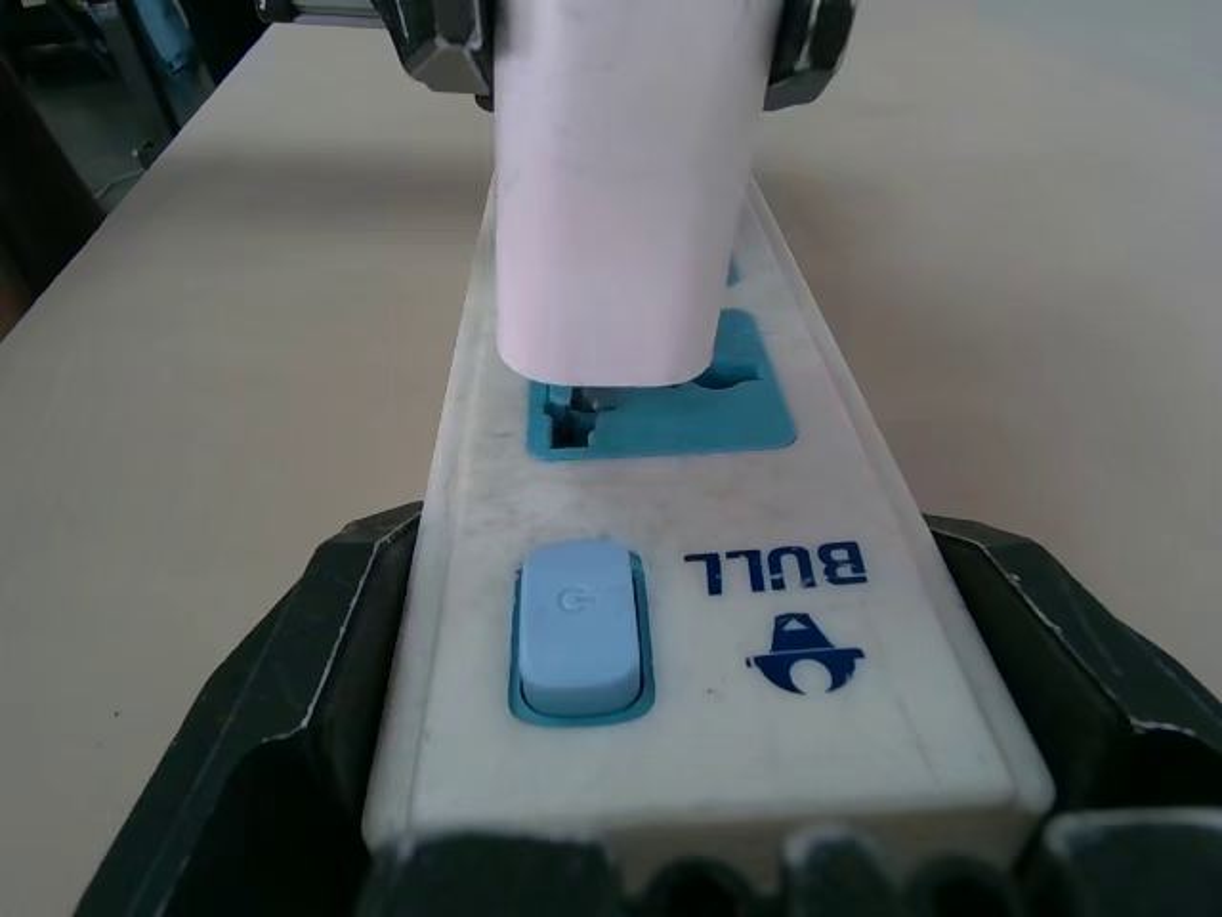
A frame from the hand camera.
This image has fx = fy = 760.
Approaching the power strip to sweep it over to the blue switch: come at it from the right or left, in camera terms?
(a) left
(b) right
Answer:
(b) right
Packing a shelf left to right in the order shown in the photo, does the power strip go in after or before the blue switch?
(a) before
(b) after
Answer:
(b) after
